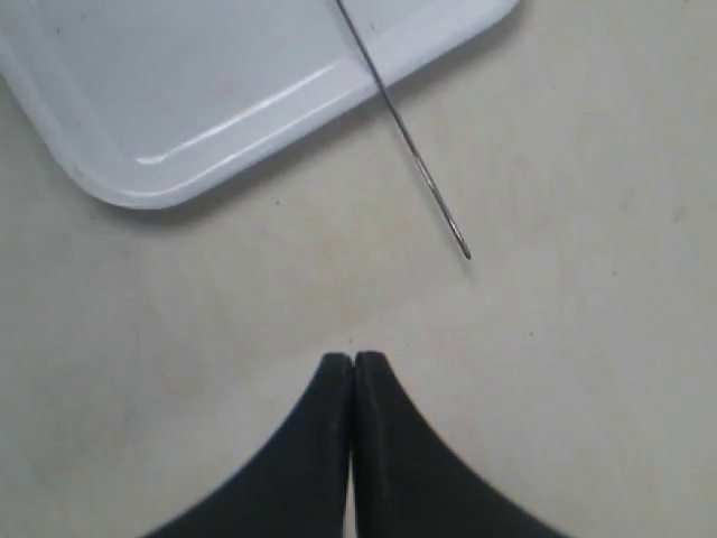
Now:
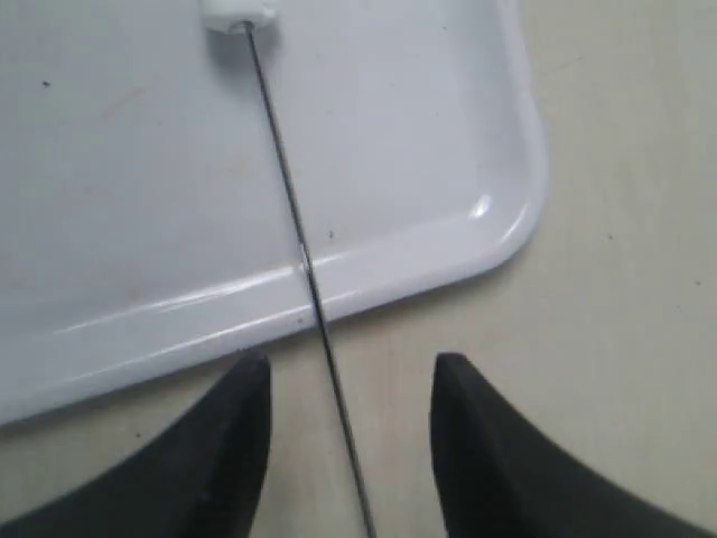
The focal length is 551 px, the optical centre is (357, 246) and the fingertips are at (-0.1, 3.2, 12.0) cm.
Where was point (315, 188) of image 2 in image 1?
out of view
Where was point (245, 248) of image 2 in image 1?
[313, 48]
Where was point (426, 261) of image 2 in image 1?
[451, 23]
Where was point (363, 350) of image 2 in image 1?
[420, 110]
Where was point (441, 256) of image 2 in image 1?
[461, 16]
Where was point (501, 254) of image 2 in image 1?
[506, 6]
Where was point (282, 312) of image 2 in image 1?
[352, 88]
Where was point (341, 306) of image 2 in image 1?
[395, 73]
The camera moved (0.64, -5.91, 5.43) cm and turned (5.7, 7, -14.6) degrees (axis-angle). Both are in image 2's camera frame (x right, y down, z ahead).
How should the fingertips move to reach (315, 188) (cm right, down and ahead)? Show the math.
Same point in image 1: out of view, so can't triangulate
Depth by eye ≈ 16.3 cm
Right of the camera = (x − centre x) × depth ÷ focal length = (315 − 357) × 16.3 ÷ 551 = -1.2 cm
Down from the camera = (y − centre y) × depth ÷ focal length = (188 − 246) × 16.3 ÷ 551 = -1.7 cm
Offset = (right, down, depth) − fingertips = (-1.2, -1.7, 16.3) − (-0.1, 3.2, 12.0) = (-1.1, -4.9, 4.3) cm
Between the fingers? no
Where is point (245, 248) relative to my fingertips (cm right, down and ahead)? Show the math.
Same point in image 1: (313, 48)
Lens distortion: small
Corrected for the turn = (313, 48) rotated by (-5.7, -7, 14.6) degrees = (291, 93)
Parallax in y = 93 − 248 = -155 px
Pixels from centre = 93 − 246 = -153 px
Depth = (focal length × move down − pixels from centre × move ahead) ÷ parallax = (551 × (-5.91) − (-153) × 5.43) ÷ (-155) = (-3256.41 − (-830.79)) ÷ (-155) = -2425.62 ÷ (-155) = 15.6 cm
Right of the camera = (x − centre x) × depth ÷ focal length = (245 − 357) × 15.6 ÷ 551 = -3.2 cm
Down from the camera = (y − centre y) × depth ÷ focal length = (248 − 246) × 15.6 ÷ 551 = 0.1 cm
Offset = (right, down, depth) − fingertips = (-3.2, 0.1, 15.6) − (-0.1, 3.2, 12.0) = (-3.1, -3.1, 3.6) cm
Between the fingers? no
